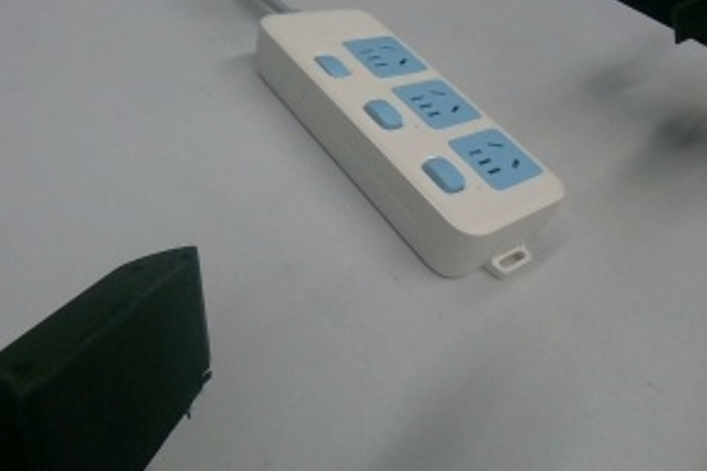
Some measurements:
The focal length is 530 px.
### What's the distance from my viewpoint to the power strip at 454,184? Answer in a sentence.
The power strip at 454,184 has a depth from the camera of 21.3 cm.

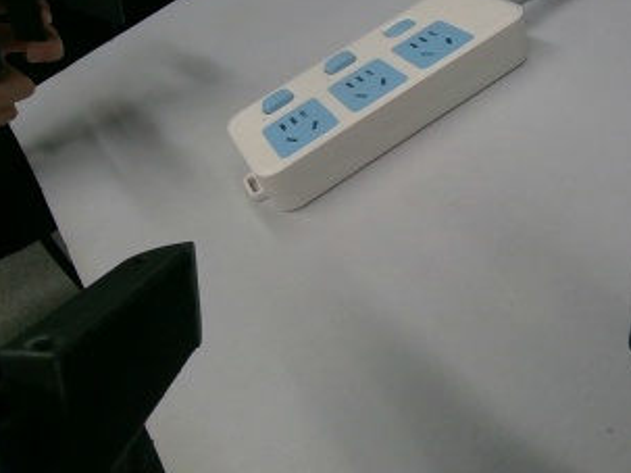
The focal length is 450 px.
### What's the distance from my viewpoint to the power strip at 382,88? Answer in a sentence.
The power strip at 382,88 has a depth from the camera of 22.9 cm.

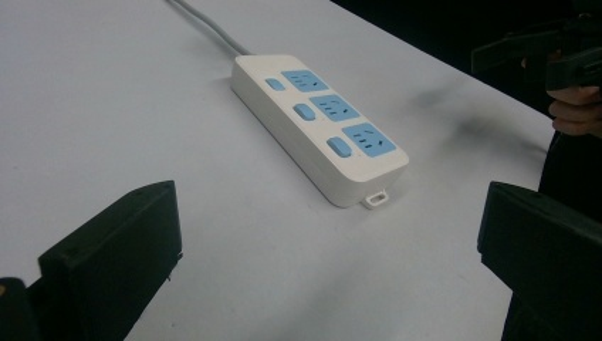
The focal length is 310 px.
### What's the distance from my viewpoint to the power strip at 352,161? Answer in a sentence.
The power strip at 352,161 has a depth from the camera of 21.0 cm.

